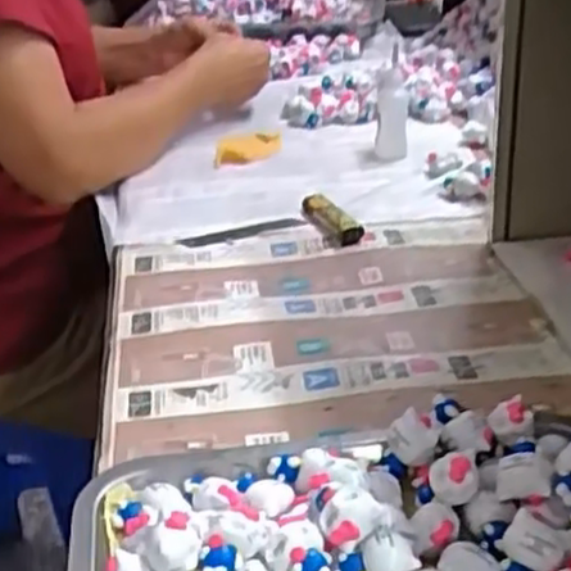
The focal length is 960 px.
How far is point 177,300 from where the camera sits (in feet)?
2.240

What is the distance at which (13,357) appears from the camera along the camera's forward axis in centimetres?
103.1

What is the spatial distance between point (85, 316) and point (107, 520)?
0.569 metres

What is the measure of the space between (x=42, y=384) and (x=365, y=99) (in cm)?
47.3

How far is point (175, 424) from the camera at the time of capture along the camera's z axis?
53.8cm

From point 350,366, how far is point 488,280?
0.154 metres

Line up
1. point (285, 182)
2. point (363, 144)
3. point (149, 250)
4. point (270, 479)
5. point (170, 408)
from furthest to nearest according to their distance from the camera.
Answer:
point (363, 144), point (285, 182), point (149, 250), point (170, 408), point (270, 479)

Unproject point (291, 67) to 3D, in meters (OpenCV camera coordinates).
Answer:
(0.009, -0.288, 1.295)

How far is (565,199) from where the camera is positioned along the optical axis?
0.685 metres

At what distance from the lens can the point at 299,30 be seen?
1.430m

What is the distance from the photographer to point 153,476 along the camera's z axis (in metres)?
0.465

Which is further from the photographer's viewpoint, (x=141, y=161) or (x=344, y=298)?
(x=141, y=161)

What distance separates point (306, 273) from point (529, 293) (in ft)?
0.537

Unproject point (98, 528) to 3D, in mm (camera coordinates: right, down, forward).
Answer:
(-85, 110, 432)

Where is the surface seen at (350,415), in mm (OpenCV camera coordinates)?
(37, 73, 541)

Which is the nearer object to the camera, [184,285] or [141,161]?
[184,285]

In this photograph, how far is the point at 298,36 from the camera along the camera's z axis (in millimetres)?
1410

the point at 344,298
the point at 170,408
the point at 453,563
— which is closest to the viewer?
the point at 453,563

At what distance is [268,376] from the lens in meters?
0.582

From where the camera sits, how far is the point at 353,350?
60.0cm

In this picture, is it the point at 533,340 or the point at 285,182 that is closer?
the point at 533,340

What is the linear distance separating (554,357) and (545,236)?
0.517 feet

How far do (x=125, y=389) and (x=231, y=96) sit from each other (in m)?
0.593
